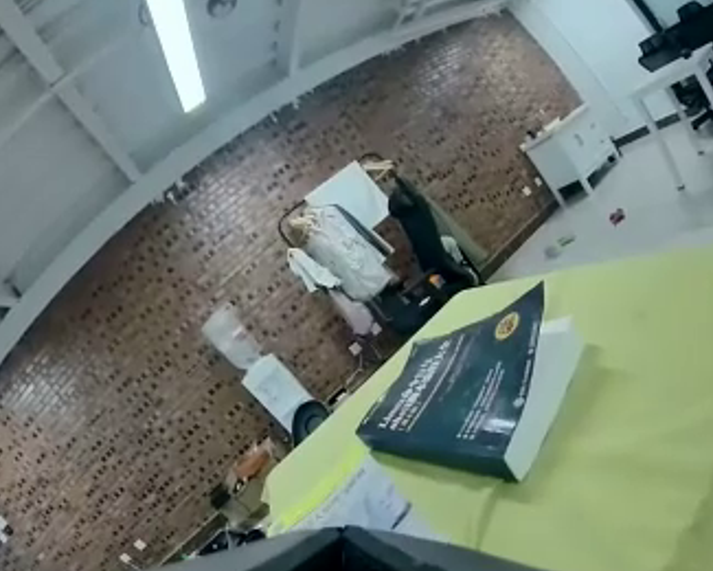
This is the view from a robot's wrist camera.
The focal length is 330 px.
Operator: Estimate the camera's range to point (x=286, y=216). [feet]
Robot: 8.4 ft
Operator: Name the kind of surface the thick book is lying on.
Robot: A yellow-green tabletop
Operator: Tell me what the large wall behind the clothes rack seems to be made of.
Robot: Brick
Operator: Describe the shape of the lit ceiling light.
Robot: It is a long, narrow rectangle.
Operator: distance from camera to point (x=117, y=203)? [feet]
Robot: 8.4 ft
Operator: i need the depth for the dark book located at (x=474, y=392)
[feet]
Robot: 1.0 ft
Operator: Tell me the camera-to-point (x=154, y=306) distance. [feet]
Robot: 8.3 ft
